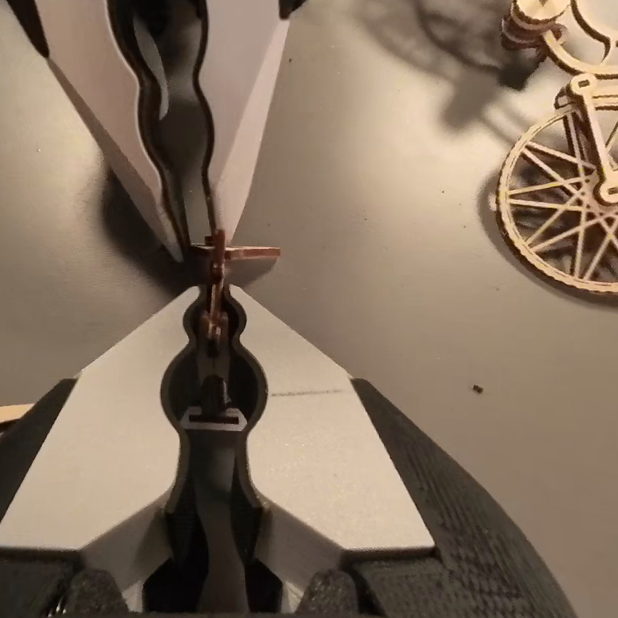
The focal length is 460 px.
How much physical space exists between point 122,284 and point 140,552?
0.333 ft

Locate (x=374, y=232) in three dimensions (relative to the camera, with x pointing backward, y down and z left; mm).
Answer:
(-171, -26, -20)

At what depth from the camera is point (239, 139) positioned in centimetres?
12.7

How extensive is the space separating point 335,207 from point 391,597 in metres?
0.133

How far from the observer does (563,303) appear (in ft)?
0.576

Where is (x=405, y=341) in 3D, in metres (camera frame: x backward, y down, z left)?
(-0.160, 0.011, -0.029)

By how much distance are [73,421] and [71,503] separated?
18mm

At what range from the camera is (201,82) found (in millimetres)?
120

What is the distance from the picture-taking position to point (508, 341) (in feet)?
0.547

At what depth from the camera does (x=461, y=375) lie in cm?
16.0

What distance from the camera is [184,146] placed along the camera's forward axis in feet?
0.552

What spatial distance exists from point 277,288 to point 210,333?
3.8 centimetres

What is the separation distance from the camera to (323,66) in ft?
0.629

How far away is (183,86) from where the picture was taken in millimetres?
177

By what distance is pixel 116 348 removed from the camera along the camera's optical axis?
0.319 ft

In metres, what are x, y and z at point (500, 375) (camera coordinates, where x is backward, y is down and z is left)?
(-0.162, 0.022, -0.058)
